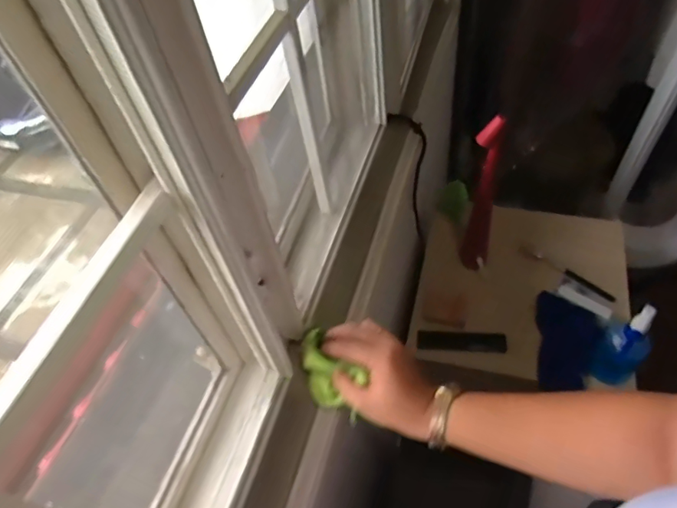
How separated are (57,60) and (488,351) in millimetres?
809

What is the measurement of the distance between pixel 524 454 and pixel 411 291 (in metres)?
0.516

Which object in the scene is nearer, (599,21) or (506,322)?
(506,322)

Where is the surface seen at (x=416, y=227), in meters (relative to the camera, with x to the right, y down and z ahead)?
(0.148, -0.050, 0.920)

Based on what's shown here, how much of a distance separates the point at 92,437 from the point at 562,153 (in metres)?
1.516

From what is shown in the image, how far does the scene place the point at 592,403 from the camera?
0.406 metres

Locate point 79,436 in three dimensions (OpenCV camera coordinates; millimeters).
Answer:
(-280, 198, 554)

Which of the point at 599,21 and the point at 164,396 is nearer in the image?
the point at 164,396

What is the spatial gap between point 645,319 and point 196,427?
65.3cm

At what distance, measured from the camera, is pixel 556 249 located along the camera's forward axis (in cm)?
98.1

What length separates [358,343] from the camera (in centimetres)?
46.8

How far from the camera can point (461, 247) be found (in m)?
0.975

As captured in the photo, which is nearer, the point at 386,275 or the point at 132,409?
the point at 132,409

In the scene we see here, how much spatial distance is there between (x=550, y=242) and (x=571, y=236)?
1.94 inches

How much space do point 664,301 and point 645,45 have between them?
2.613 ft

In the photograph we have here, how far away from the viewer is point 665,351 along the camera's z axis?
1.574 metres

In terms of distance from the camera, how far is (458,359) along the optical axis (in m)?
0.891

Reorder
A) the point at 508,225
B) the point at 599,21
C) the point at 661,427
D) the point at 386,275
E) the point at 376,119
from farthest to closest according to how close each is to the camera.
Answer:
1. the point at 599,21
2. the point at 508,225
3. the point at 386,275
4. the point at 376,119
5. the point at 661,427

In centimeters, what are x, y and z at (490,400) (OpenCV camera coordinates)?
(13.8, 13.3, 44.0)

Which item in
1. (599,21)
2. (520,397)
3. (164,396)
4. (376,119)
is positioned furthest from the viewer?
(599,21)

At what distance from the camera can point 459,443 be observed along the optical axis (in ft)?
1.456

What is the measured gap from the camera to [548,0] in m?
1.260

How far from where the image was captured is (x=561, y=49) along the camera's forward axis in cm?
141.3
